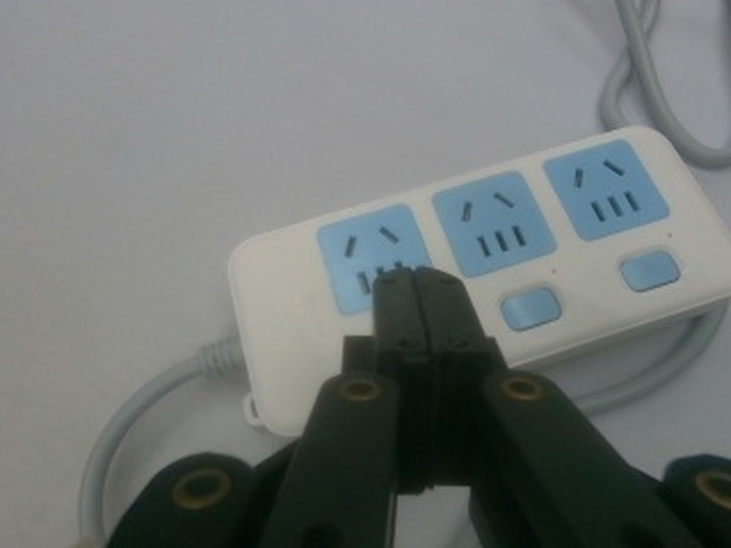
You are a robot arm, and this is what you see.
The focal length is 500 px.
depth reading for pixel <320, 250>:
17.0 centimeters.
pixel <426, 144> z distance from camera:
21.9 centimeters.
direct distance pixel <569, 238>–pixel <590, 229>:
0.8 centimeters.
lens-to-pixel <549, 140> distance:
21.6 centimeters.
